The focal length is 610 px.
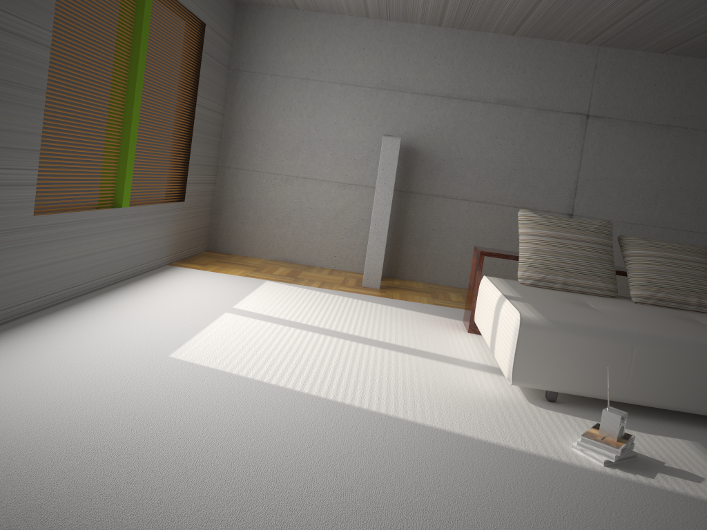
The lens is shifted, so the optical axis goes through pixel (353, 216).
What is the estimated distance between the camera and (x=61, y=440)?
2424 millimetres

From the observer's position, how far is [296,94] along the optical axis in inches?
300

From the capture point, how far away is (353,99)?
24.8 feet

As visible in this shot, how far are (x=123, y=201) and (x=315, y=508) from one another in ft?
12.1

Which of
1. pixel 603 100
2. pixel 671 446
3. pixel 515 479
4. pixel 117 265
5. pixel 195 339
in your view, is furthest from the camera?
pixel 603 100

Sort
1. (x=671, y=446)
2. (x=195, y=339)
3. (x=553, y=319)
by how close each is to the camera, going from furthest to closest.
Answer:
(x=195, y=339)
(x=553, y=319)
(x=671, y=446)

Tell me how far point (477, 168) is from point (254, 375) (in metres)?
4.80

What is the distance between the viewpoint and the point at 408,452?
275 centimetres

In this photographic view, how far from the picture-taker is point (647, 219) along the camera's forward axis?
7.41m

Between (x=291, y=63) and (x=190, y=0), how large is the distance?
1786 millimetres

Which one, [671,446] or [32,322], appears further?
[32,322]

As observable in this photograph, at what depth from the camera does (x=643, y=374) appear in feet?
11.7

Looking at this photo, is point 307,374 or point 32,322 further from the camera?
point 32,322

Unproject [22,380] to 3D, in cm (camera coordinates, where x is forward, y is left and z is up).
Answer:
(295, 160, -80)

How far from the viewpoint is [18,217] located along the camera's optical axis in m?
3.75

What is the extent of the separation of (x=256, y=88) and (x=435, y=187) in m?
2.55

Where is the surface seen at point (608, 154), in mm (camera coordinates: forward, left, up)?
(7393, -3090, 742)

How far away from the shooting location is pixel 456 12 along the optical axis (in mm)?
6742

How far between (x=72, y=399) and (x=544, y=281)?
3.47m

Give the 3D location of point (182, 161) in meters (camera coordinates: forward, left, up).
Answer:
(6.66, 1.87, 0.60)

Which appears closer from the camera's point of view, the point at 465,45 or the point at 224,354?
the point at 224,354

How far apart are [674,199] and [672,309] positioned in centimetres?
318

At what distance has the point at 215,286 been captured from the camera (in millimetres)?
5695
